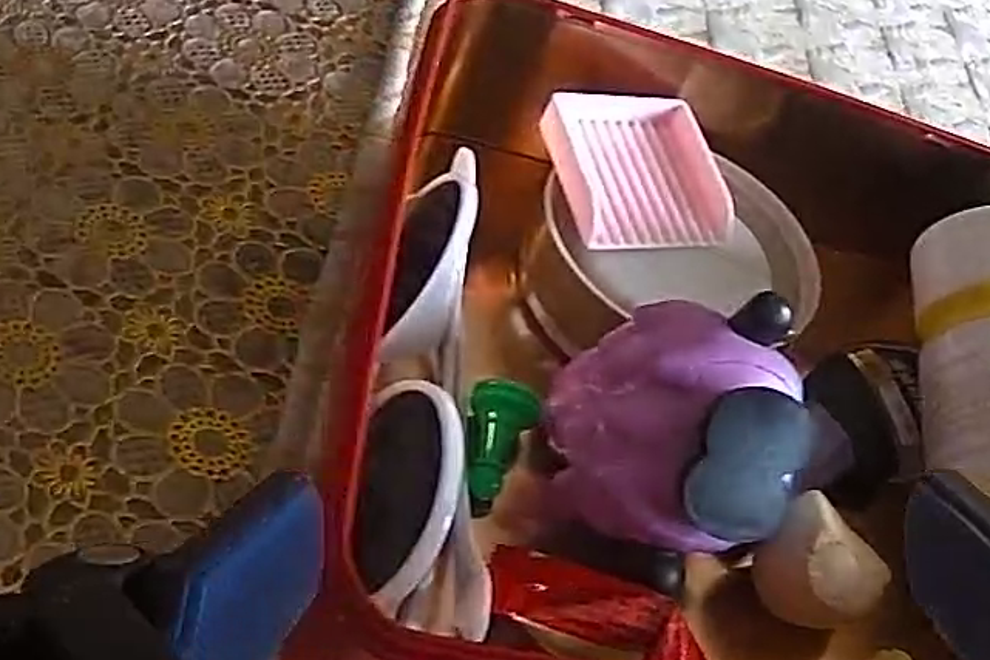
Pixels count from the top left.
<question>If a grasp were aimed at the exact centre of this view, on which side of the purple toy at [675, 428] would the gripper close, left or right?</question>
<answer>left</answer>
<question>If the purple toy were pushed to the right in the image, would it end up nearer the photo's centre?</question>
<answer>no</answer>
